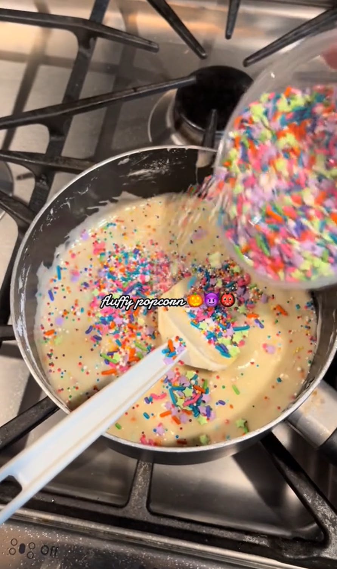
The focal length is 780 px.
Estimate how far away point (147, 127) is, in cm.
65.3
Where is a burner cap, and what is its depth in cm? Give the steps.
Pixel: (211, 96)
Edge pixels: (175, 121), (245, 73)
Apparent span = √((245 - 175)² + (121 - 73)²) = 85 px
True span ≈ 6.8 cm
Depth = focal length × true span / apparent span = 780 × 6.8 / 85 = 62.4 cm
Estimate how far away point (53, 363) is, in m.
0.61
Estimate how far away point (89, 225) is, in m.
0.67
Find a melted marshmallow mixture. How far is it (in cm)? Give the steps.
Pixel: (130, 336)
Edge pixels: (54, 260), (296, 395)
Apparent span = √((296 - 54)² + (395 - 260)²) = 277 px
True span ≈ 21.8 cm
Depth = focal length × true span / apparent span = 780 × 21.8 / 277 = 61.4 cm
